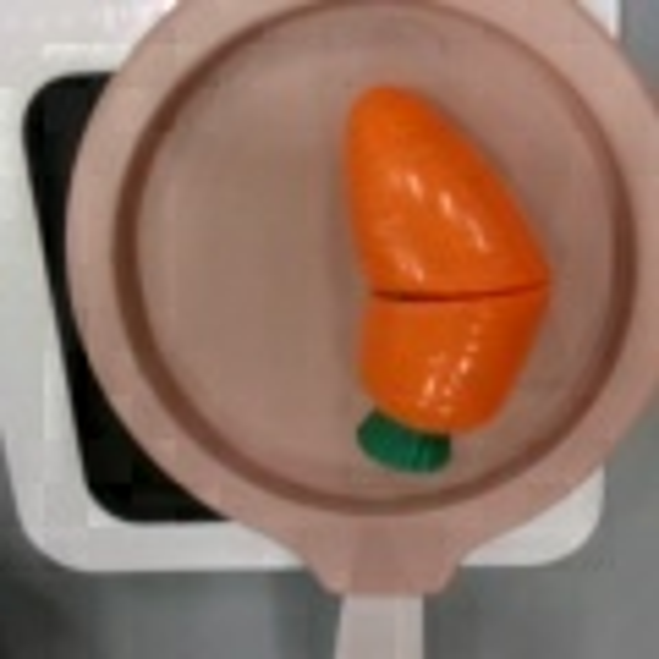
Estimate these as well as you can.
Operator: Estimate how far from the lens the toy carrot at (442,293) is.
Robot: 154 mm
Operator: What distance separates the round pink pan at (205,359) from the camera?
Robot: 197 mm
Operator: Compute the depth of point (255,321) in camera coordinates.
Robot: 194 mm
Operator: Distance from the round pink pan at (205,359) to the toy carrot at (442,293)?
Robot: 68 mm
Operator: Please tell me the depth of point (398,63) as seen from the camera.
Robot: 173 mm
